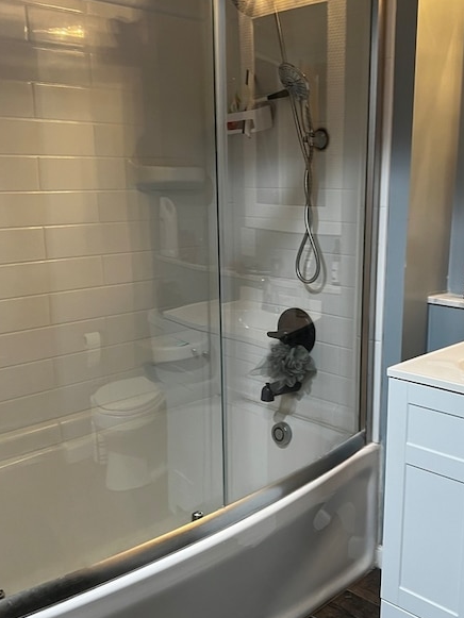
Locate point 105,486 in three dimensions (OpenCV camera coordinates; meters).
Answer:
(-0.45, 0.64, 2.35)

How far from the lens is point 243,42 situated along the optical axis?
2.27 meters

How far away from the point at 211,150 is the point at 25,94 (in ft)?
2.22

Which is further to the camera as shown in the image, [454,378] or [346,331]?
[346,331]

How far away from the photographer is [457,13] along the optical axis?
83.1 inches

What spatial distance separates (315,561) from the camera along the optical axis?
7.00 feet

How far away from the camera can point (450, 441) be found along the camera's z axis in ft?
5.66

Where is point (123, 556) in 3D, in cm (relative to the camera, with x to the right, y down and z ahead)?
(-27, 62, 164)

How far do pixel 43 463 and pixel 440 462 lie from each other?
1.31m

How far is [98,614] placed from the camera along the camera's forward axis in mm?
1550

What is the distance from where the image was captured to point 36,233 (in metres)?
2.22

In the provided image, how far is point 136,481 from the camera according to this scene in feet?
7.87

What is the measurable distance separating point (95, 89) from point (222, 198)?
570mm

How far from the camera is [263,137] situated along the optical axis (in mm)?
2381

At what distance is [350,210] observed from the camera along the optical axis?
2284 millimetres

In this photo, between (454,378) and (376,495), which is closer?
(454,378)

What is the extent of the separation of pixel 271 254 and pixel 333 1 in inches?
34.3

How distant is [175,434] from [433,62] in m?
1.59

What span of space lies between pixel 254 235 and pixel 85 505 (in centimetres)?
114

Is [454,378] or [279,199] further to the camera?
[279,199]

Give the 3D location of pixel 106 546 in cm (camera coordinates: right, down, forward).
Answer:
(-40, 76, 210)
